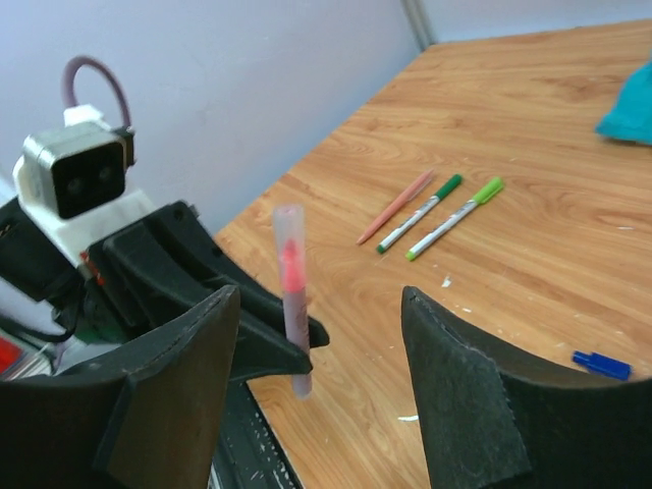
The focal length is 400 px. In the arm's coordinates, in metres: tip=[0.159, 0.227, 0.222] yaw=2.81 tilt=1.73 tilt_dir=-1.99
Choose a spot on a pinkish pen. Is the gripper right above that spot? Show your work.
Pinkish pen: pixel (288, 216)
Where the gripper would land: (466, 486)
Gap right in the picture ~ 0.001 m
Gap up in the picture ~ 0.029 m
Picture right, in the arm's axes = (cos(yaw), sin(yaw)) = (cos(2.81), sin(2.81)) = (-0.946, 0.326)
Picture up, in the arm's axes = (-sin(yaw), cos(yaw)) = (-0.326, -0.946)
Move = gap right * picture right + gap up * picture up = 0.001 * (-0.946, 0.326) + 0.029 * (-0.326, -0.946) = (-0.010, -0.027) m
New position = tip + move = (0.159, 0.227) + (-0.010, -0.027) = (0.149, 0.200) m
Length of the move = sqrt((-0.010)**2 + (-0.027)**2) = 0.029 m
Lined up (within 0.02 m)? 0.029 >= 0.02, so no
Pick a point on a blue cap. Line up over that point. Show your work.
Blue cap: pixel (598, 364)
Where the gripper would land: (466, 486)
Gap right in the picture ~ 0.111 m
Gap up in the picture ~ 0.054 m
Picture right, in the arm's axes = (cos(yaw), sin(yaw)) = (cos(2.81), sin(2.81)) = (-0.946, 0.326)
Picture up, in the arm's axes = (-sin(yaw), cos(yaw)) = (-0.326, -0.946)
Move = gap right * picture right + gap up * picture up = 0.111 * (-0.946, 0.326) + 0.054 * (-0.326, -0.946) = (-0.123, -0.015) m
New position = tip + move = (0.159, 0.227) + (-0.123, -0.015) = (0.036, 0.212) m
Length of the move = sqrt((-0.123)**2 + (-0.015)**2) = 0.124 m
Lined up already (within 0.02 m)? 0.124 >= 0.02, so no
